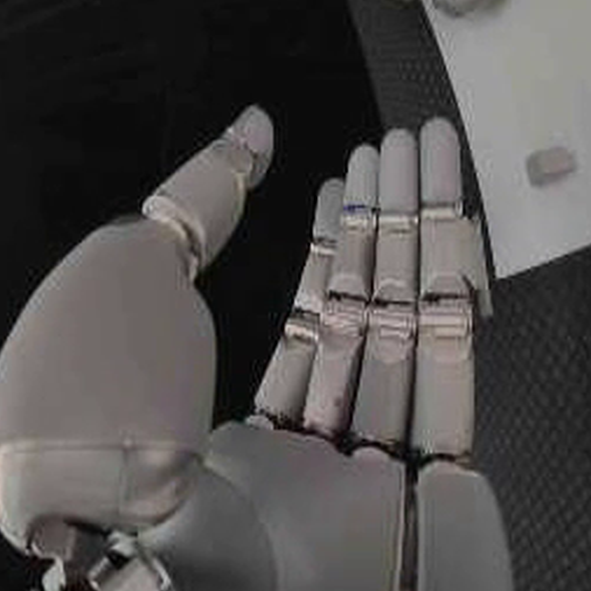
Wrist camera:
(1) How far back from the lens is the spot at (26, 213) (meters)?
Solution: It's about 0.604 m away.
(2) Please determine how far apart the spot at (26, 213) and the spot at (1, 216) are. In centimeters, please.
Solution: Just about 9.3 cm.
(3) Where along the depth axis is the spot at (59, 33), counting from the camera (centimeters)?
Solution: I'd estimate 71.1 cm.
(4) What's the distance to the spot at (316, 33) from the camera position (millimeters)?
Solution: It's about 782 mm away.
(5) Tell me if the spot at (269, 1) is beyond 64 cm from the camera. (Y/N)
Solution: Y
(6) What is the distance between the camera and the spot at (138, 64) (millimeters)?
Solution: Depth: 716 mm.
